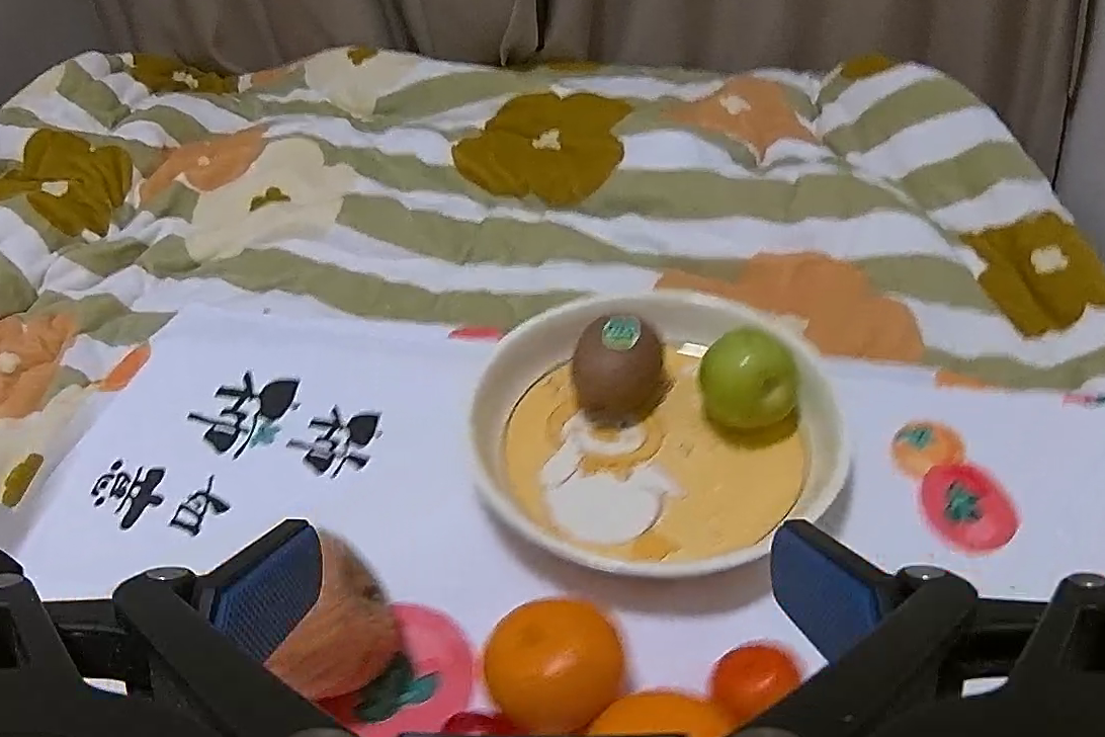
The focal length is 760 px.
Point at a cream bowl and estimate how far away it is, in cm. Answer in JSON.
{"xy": [490, 458], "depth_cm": 37.4}
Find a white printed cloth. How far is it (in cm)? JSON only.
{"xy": [1036, 437], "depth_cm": 37.6}
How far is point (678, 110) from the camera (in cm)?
109.0
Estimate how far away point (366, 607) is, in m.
0.279
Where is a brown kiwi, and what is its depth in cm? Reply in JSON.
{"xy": [618, 358], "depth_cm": 39.5}
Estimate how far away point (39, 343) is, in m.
0.819
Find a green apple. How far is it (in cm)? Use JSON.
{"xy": [750, 379], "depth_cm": 37.0}
